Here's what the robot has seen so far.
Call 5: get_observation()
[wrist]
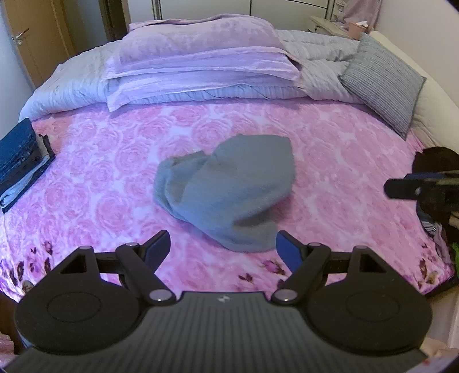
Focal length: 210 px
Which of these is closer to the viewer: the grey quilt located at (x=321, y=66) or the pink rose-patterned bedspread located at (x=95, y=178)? the pink rose-patterned bedspread
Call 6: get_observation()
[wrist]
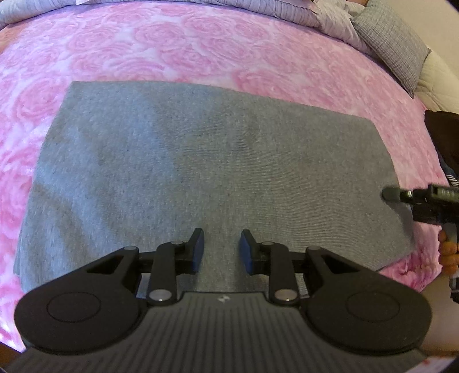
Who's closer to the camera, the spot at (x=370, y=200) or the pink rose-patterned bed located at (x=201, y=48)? the spot at (x=370, y=200)
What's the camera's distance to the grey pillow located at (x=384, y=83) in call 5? 28 inches
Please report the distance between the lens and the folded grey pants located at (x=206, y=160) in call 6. 8 inches
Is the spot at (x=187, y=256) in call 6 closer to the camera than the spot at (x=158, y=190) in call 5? yes
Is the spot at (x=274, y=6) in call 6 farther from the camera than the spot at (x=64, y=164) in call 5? no
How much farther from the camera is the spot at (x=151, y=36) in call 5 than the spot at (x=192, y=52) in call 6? 11 inches
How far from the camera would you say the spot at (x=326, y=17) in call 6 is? 21 inches
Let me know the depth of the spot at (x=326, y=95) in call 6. 15 inches
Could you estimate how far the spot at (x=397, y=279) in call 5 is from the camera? 2 inches
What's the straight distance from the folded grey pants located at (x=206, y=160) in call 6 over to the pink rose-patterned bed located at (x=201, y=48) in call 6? 11 inches
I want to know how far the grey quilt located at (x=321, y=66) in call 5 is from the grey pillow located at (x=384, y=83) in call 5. 13 inches
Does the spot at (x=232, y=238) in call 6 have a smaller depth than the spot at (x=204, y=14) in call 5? yes
